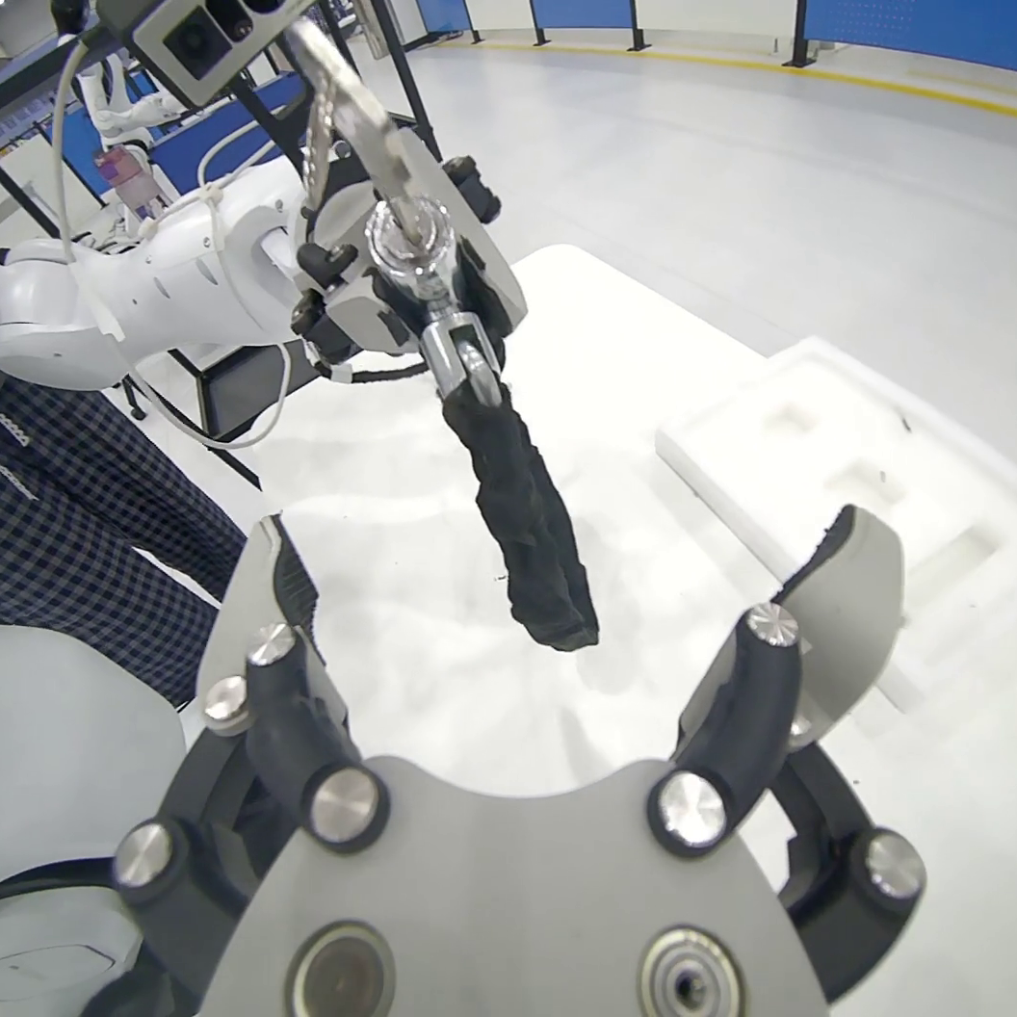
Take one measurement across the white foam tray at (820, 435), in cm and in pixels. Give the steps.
Physical size ~ 29.1 cm
Edge pixels: (765, 371), (1006, 627)
Size in pixels = sqrt((1006 - 765)**2 + (627 - 371)**2) = 352 px
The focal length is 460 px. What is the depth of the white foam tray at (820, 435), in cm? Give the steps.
Depth = focal length * physical size / size in pixels = 460 * 29.1 / 352 = 38.0 cm
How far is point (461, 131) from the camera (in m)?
3.07
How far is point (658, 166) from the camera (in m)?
2.08
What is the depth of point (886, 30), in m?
1.93
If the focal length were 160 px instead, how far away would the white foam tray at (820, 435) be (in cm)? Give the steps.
Depth = focal length * physical size / size in pixels = 160 * 29.1 / 352 = 13.2 cm
